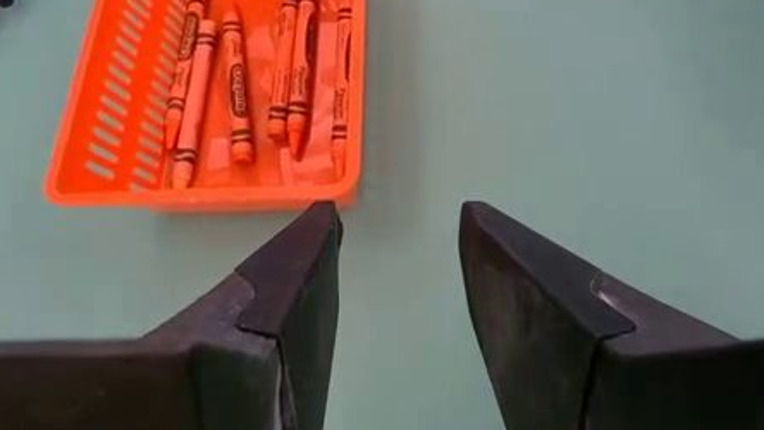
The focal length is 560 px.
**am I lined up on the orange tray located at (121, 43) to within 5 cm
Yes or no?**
no

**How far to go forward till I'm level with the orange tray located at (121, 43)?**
About 6 in, forward only.

